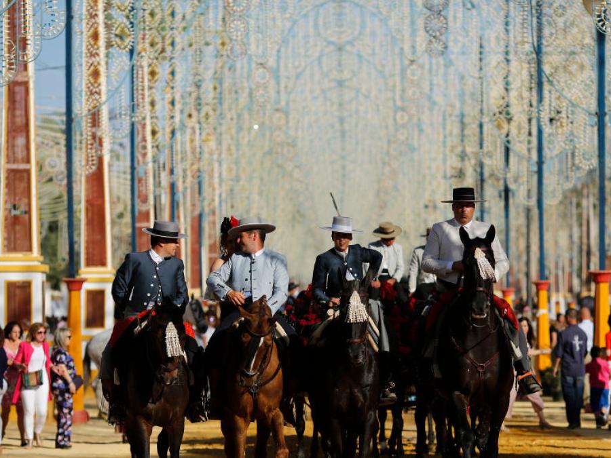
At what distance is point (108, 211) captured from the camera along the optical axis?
3577 centimetres

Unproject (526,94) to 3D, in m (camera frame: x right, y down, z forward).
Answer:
(5.31, -3.23, 37.98)

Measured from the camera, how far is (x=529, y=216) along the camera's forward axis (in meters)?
45.1

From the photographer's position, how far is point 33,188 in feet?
100

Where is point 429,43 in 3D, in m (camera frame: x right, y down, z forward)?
(2.73, -4.10, 34.85)

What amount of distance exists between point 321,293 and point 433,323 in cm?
116

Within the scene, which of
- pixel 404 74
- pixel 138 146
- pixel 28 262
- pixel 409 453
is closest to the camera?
pixel 409 453

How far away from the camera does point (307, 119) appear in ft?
231

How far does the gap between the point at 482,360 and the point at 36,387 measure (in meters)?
8.96

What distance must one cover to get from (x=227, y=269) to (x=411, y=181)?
2379 inches

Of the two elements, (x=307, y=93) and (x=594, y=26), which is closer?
(x=594, y=26)

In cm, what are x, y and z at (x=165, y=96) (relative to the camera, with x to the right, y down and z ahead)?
(-339, -322, 3840)

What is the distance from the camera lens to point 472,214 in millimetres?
15732

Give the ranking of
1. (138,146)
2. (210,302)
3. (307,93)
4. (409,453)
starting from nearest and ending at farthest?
(210,302)
(409,453)
(138,146)
(307,93)

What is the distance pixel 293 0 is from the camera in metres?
39.5

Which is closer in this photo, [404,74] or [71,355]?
[71,355]

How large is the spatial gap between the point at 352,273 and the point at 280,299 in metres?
1.05

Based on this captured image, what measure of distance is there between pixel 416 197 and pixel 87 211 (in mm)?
39811

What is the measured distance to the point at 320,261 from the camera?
1576 centimetres

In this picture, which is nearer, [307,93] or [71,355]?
[71,355]

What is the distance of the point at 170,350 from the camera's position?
13.5 meters

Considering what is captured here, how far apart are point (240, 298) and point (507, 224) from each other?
28.9 meters

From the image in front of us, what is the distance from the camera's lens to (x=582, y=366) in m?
25.4
